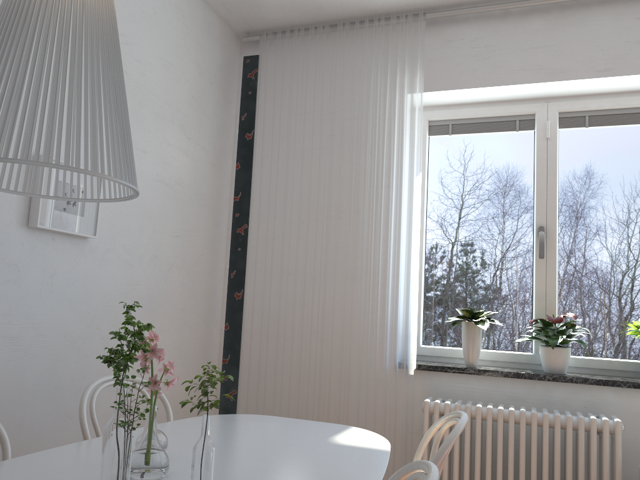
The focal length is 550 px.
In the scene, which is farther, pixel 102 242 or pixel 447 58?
pixel 447 58

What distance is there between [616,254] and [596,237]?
0.13m

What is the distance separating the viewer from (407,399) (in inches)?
114

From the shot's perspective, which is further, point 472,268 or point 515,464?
point 472,268

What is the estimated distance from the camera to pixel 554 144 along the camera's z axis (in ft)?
10.1

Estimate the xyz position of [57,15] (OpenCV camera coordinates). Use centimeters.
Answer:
(-40, -35, 84)

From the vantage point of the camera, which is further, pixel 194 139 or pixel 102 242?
pixel 194 139

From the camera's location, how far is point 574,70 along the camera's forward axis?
9.45 feet

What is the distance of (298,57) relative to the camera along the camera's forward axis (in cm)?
334

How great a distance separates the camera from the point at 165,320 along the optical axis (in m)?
2.86

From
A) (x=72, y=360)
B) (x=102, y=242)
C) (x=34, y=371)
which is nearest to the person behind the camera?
(x=34, y=371)

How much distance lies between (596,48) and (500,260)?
1203 mm

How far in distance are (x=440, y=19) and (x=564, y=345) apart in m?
1.94

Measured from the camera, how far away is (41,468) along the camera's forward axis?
1356 millimetres

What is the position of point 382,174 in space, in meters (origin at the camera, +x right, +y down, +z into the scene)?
(0.35, -0.42, 3.10)

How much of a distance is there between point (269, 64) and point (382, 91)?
2.45ft

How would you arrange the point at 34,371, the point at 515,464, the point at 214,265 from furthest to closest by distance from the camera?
1. the point at 214,265
2. the point at 515,464
3. the point at 34,371

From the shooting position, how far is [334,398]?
3017 mm

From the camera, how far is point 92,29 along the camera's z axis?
34.1 inches

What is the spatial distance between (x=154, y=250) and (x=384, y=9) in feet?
6.09

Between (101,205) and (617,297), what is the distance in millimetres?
2603

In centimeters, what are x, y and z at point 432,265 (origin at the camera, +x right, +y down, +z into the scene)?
(66, 10, 326)

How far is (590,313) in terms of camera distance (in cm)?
295
